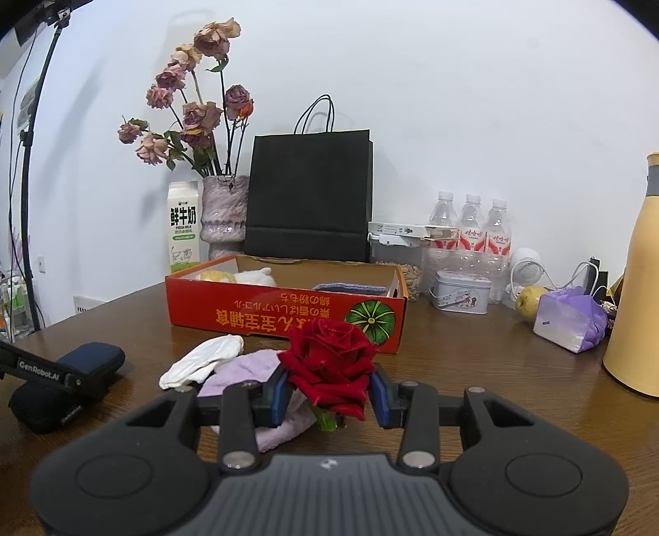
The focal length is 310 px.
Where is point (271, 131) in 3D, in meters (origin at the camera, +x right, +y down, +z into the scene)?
(-0.145, -0.408, 0.667)

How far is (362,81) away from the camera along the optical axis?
1.923ft

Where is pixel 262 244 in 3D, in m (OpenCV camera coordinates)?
(-0.143, -0.110, 0.622)

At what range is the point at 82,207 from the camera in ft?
2.91

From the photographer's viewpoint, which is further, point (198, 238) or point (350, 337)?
point (198, 238)

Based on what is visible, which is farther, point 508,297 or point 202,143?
point 508,297

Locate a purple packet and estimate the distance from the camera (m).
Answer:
(571,322), 0.363 m

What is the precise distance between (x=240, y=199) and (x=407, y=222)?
370mm

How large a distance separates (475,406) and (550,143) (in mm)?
753

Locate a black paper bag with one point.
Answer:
(309,194)

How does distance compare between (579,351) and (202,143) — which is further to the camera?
(202,143)

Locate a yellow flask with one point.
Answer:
[639,289]

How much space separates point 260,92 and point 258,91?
0.034 ft

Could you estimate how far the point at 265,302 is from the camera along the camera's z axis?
1.215 ft

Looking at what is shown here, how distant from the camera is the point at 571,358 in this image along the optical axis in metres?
0.34

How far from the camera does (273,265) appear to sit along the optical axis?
0.60 metres

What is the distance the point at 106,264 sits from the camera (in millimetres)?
911

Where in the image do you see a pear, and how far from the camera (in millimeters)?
(529, 303), 460 millimeters

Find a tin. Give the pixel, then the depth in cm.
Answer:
(461, 293), 52.8 cm

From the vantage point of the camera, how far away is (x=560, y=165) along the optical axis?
519 millimetres

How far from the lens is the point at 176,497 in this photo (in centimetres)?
4.1

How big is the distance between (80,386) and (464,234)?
0.66m
